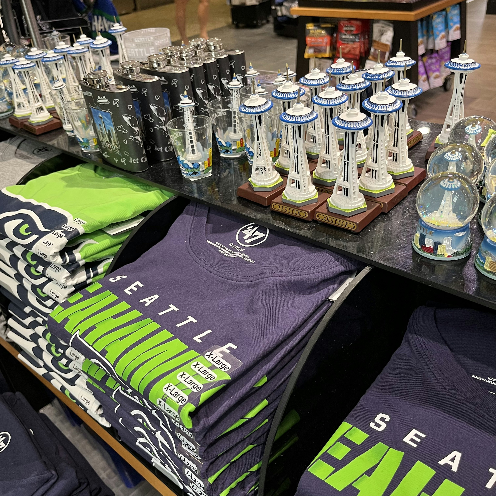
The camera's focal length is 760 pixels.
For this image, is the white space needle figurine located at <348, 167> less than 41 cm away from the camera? No.
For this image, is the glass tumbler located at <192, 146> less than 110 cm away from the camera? Yes.
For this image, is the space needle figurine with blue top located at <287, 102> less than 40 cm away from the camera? No.
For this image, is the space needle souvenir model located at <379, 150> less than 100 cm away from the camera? Yes.
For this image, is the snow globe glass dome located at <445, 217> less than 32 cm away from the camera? No.
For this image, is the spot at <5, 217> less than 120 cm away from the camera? Yes.
